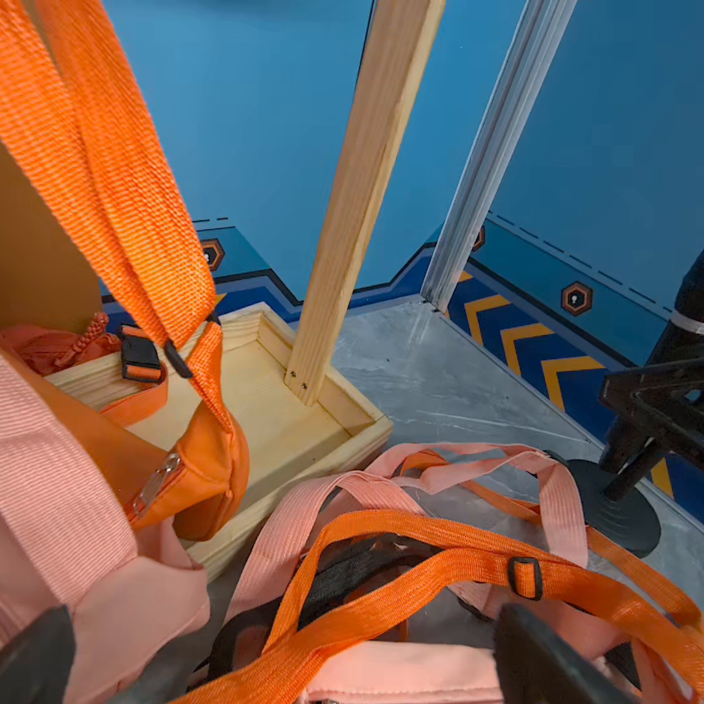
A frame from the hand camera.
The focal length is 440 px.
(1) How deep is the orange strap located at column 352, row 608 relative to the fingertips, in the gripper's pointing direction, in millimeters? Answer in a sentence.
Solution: Along where the gripper points, the separation between its tips and the orange strap located at column 352, row 608 is 148 mm.
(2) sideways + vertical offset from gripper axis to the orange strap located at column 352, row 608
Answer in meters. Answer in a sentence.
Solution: The sideways and vertical offset from the gripper's axis to the orange strap located at column 352, row 608 is 0.047 m to the right and 0.188 m down.
